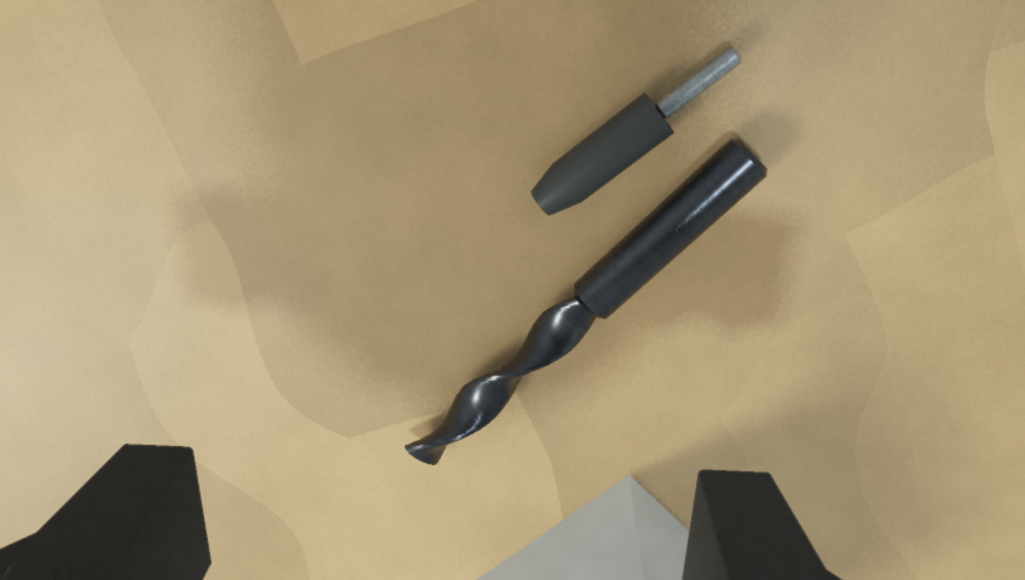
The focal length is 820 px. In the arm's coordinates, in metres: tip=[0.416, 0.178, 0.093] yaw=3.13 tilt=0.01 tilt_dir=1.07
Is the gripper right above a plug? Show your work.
Plug: at (623, 139)
Spot straight below the gripper: (485, 276)
Error right in the picture ≈ 0.027 m
Error up in the picture ≈ 0.035 m
Picture right, in the arm's axes = (cos(yaw), sin(yaw)) = (cos(3.13), sin(3.13)) = (-1.000, 0.012)
Picture up, in the arm's axes = (-sin(yaw), cos(yaw)) = (-0.012, -1.000)
Move = error right × picture right + error up × picture up = 0.027 × (-1.000, 0.012) + 0.035 × (-0.012, -1.000) = (-0.027, -0.035) m
New position = tip + move = (0.416, 0.178) + (-0.027, -0.035) = (0.389, 0.143) m
Length of the move = √((-0.027)² + (-0.035)²) = 0.044 m
Lined up (within 0.02 m)? 0.044 ≥ 0.02, so no
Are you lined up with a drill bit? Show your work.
Drill bit: at (603, 289)
Spot straight below the gripper: (485, 276)
Error right in the picture ≈ 0.025 m
Error up in the picture ≈ 0.003 m
Picture right, in the arm's axes = (cos(yaw), sin(yaw)) = (cos(3.13), sin(3.13)) = (-1.000, 0.012)
Picture up, in the arm's axes = (-sin(yaw), cos(yaw)) = (-0.012, -1.000)
Move = error right × picture right + error up × picture up = 0.025 × (-1.000, 0.012) + 0.003 × (-0.012, -1.000) = (-0.025, -0.003) m
New position = tip + move = (0.416, 0.178) + (-0.025, -0.003) = (0.391, 0.175) m
Length of the move = √((-0.025)² + (-0.003)²) = 0.025 m
Lined up (within 0.02 m)? 0.025 ≥ 0.02, so no
